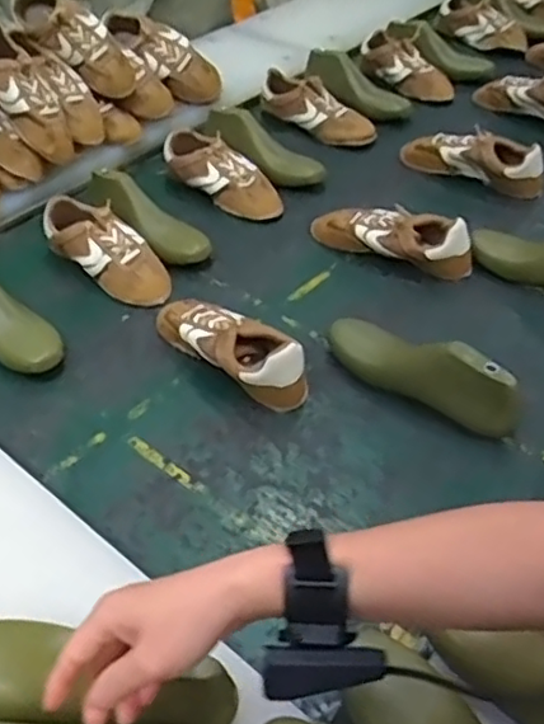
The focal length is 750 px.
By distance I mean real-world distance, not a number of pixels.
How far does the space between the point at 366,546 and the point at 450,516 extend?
0.161ft

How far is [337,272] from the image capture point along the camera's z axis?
1.05m

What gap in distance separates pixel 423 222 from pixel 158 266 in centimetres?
37.1

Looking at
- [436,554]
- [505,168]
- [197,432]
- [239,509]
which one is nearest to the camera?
[436,554]

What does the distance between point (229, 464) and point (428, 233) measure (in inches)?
18.89

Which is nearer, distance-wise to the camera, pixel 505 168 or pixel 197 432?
pixel 197 432

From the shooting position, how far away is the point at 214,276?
3.422 ft

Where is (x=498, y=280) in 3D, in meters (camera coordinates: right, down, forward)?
(0.314, -0.113, 1.048)

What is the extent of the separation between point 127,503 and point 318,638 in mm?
369

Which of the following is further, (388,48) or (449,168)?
(388,48)

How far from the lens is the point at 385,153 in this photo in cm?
131.2

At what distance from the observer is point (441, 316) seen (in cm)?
101.6

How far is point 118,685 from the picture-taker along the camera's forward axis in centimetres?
41.7

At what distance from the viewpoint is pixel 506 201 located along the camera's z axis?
1.23 m

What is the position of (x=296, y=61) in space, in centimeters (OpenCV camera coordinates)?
(4.7, -57.2, 144.0)

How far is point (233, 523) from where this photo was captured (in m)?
0.74

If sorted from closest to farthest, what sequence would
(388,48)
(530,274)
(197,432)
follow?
(197,432)
(530,274)
(388,48)

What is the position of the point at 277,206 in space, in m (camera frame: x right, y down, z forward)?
(0.008, -0.239, 1.157)

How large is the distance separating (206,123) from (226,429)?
653 millimetres

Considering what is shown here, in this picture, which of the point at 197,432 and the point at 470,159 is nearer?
the point at 197,432

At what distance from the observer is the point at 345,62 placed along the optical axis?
139.9 centimetres

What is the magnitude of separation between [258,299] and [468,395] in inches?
12.70

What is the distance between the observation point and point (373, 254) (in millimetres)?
1055
